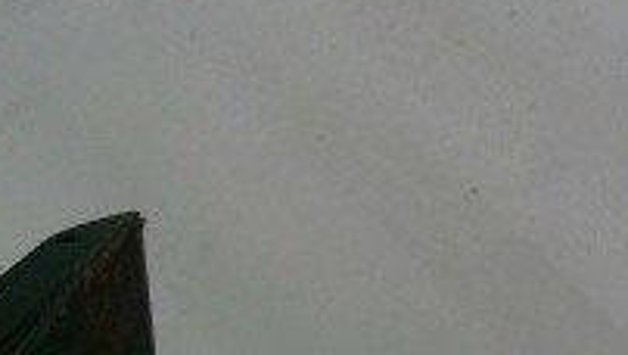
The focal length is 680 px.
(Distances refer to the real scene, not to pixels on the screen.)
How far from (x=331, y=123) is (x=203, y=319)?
0.291 feet

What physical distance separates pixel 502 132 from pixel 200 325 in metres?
0.13

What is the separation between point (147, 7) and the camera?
281mm

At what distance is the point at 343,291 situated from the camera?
0.816ft

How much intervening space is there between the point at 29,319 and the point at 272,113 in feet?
0.64

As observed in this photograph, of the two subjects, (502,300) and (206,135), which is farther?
(206,135)

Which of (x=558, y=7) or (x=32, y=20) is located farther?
(x=32, y=20)

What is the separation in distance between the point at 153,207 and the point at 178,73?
0.05m

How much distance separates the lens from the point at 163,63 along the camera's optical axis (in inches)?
10.86

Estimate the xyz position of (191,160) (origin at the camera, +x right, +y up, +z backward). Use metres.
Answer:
(-0.047, 0.006, -0.268)

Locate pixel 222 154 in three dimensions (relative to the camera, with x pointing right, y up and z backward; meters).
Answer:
(-0.034, 0.009, -0.264)

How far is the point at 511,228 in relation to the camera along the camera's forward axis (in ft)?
0.78

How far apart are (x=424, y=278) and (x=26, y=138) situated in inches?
6.77

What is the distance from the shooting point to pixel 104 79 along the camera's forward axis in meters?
0.28

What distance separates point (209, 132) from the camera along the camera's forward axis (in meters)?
0.27

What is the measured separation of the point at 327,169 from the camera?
25.5 cm

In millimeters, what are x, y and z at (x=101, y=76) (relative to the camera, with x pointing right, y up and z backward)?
(-85, 41, -283)

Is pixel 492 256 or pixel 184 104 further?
pixel 184 104

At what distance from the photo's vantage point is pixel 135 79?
0.914 feet

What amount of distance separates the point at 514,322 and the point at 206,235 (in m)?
0.12

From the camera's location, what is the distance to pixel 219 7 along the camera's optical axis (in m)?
0.27
